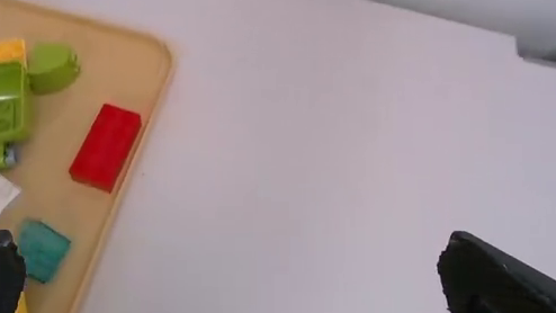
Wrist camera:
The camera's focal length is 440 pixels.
**Question:** To come at the small yellow block at <6, 50> from its side facing the gripper, should you approach it from its left or right, in the camera's view?
**Answer:** right

**Question:** Is the tan tray at <99, 65> closer to the image's right edge than to its left edge?
**Answer:** no

**Question:** Which half of the photo could be discarded by mistake without losing the red brick at <106, 148>, left or right?
**Answer:** right

**Question:** Seen from the camera, is the motion right or left when the hand shifts sideways from where the small yellow block at <6, 50> is to where the red brick at <106, 148> is?
**Answer:** right

